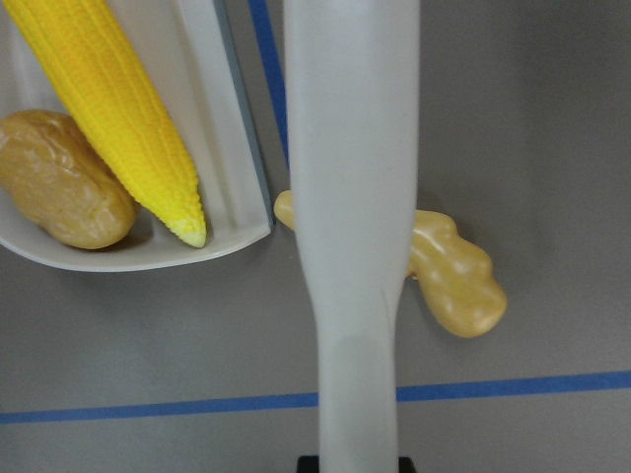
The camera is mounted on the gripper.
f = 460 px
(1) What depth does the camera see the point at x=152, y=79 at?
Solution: 27.2cm.
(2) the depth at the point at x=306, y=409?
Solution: 30.3cm.
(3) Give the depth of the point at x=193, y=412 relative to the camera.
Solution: 33.1cm.
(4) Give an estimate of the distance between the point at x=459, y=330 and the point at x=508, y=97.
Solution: 12.1cm.
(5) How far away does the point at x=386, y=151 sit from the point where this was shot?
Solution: 11.5cm.
